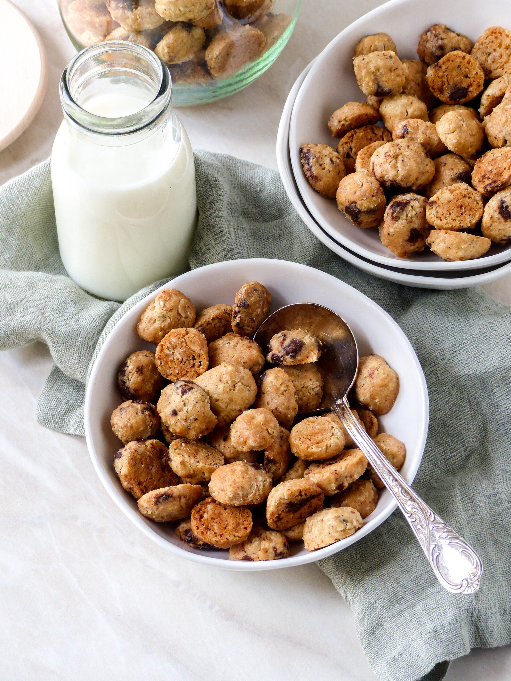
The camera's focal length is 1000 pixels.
Estimate the distance from the camera to the golden browned cookie piece near column 457, row 245. Answer in inches. Just the number. Answer: 18.7
The bowl rim near column 236, row 563 is how far from the camera (inches)? Just the number. Answer: 16.8
depth check: the spot at column 33, row 361 vs the glass milk bottle, which is farther Answer: spot at column 33, row 361
What's the camera's distance to the silver spoon (inches)? Just the number. Answer: 18.6
What's the camera's distance to the spot at column 470, row 257 (inches)? Just the number. Answer: 18.9
In this picture, how far from the camera is the white ceramic bowl near column 281, row 292 (inches)? Just the number. Answer: 19.5
